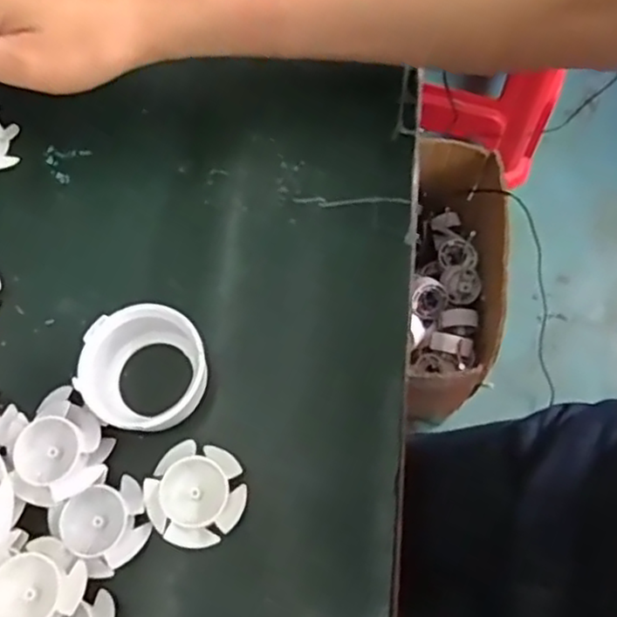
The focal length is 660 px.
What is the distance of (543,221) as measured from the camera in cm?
116.9

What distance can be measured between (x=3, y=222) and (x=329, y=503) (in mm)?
216

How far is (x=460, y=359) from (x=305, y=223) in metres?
0.56

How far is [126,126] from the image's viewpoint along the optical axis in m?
0.36

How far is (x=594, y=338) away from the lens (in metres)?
1.10

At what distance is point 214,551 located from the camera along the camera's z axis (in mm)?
279

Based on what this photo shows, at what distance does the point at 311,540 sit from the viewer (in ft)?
0.93

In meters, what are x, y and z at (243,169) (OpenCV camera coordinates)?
(-0.035, -0.074, 0.346)

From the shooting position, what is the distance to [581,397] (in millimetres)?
1059

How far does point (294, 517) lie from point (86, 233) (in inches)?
6.85

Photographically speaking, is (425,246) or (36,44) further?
(425,246)

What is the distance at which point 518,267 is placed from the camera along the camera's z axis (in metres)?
1.12

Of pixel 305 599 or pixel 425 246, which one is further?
pixel 425 246

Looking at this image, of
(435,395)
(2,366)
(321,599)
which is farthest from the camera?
(435,395)

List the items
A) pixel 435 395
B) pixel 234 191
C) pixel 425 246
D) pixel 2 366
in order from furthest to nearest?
pixel 425 246 → pixel 435 395 → pixel 234 191 → pixel 2 366

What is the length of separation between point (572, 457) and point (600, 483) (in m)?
0.03

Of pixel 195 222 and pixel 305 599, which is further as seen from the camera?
pixel 195 222

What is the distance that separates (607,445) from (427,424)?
0.59 metres

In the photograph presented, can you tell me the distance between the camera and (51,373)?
0.31m

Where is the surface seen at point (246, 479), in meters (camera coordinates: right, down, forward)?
(-0.027, 0.074, 0.289)

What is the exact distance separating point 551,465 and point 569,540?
0.180 ft

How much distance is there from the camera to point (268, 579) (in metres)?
0.28

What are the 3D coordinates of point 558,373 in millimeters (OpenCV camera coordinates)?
(397, 101, 1074)
